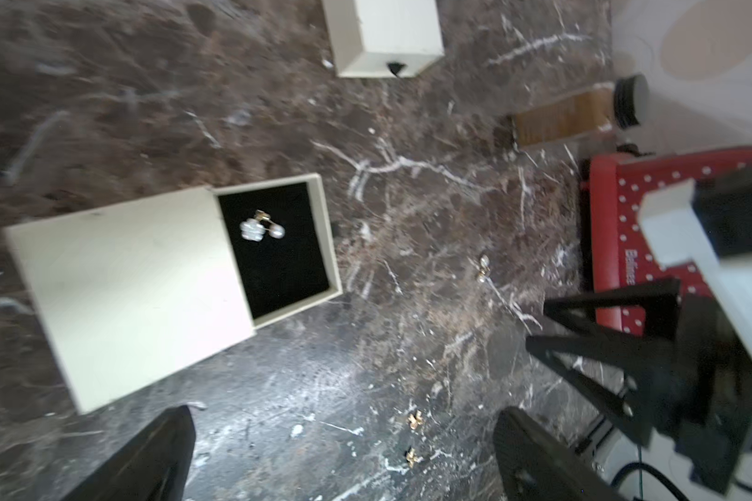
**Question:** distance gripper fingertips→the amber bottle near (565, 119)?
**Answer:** around 13.9 inches

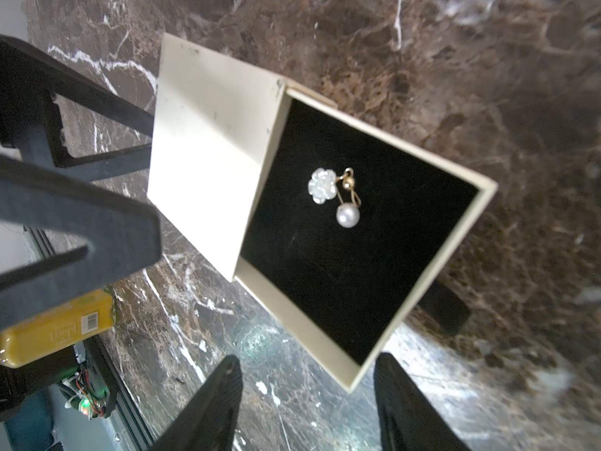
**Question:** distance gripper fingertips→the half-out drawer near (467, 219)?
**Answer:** around 2.8 inches

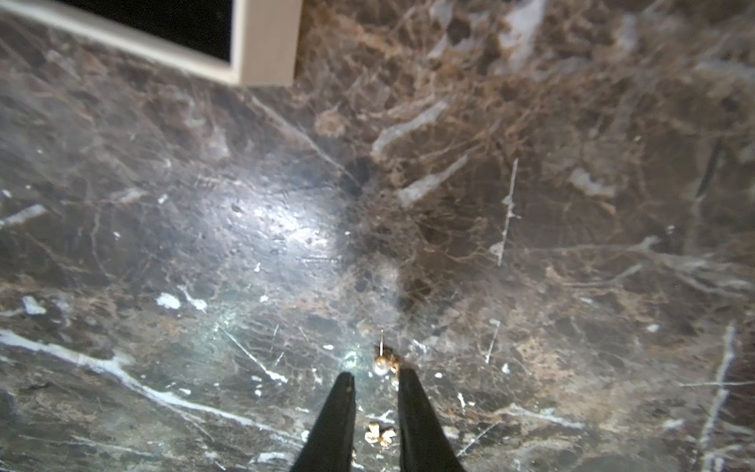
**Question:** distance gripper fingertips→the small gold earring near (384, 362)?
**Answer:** around 0.9 inches

